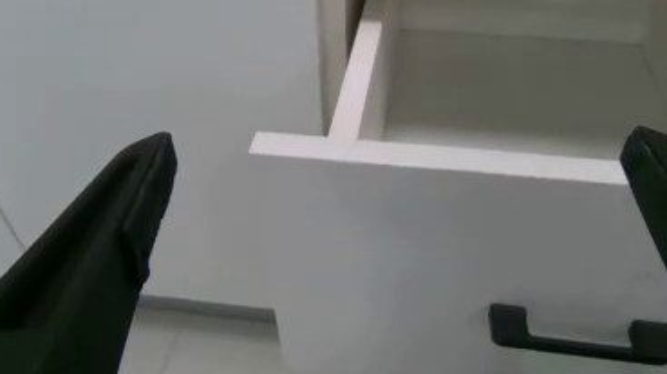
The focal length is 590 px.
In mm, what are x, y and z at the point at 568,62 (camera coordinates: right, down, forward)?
(254, -135, 630)

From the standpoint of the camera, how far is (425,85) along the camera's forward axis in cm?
60.8

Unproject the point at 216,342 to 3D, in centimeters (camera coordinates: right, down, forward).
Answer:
(-14.8, 19.7, 75.8)

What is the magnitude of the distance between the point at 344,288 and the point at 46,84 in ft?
1.126

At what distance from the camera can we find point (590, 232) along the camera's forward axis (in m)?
0.292

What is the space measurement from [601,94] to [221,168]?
0.386 meters

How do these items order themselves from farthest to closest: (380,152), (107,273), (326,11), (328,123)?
(328,123)
(326,11)
(380,152)
(107,273)

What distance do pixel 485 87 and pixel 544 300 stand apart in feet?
1.059

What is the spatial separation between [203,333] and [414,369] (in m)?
0.426

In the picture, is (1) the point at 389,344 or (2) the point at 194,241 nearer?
(1) the point at 389,344

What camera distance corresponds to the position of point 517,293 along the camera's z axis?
0.334 meters

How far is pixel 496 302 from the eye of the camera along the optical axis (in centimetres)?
34.2

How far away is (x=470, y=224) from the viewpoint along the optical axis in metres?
0.303

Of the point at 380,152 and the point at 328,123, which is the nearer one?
the point at 380,152

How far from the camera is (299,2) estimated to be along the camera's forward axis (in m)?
0.440

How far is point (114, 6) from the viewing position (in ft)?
1.528

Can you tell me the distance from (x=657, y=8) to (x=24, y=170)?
675mm

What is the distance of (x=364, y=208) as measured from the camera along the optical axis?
307 mm

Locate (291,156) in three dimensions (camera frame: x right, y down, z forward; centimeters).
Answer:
(-2.0, -1.5, 29.2)

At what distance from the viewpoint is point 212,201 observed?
0.593 meters

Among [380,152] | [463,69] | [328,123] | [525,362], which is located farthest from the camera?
[463,69]

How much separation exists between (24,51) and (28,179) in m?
0.157

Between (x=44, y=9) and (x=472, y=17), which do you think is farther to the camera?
(x=472, y=17)
